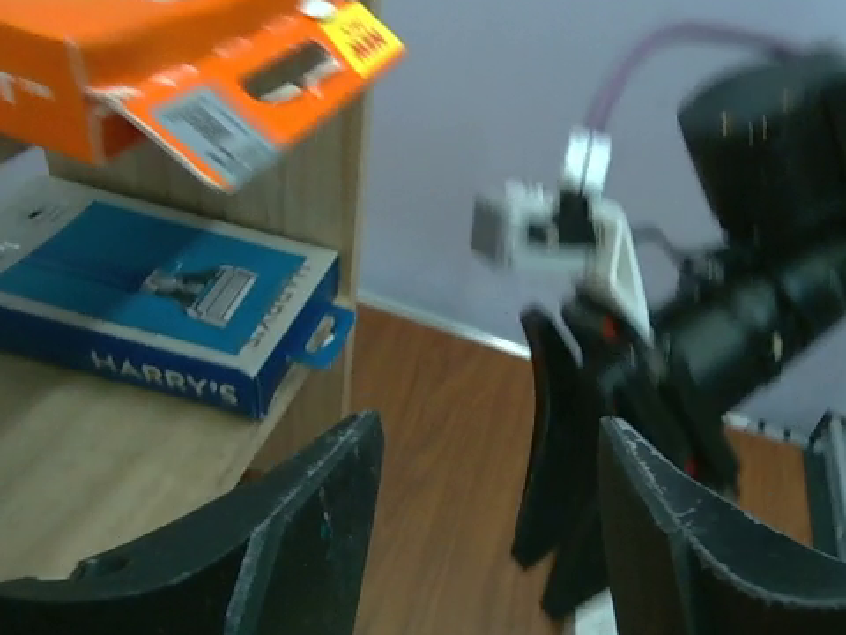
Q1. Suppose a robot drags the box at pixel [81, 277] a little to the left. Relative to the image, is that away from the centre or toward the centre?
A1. away from the centre

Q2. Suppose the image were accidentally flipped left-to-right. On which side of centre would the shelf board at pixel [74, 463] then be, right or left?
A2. right

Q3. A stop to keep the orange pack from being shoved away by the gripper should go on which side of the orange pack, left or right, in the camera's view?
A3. left

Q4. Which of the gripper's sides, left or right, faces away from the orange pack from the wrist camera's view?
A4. right

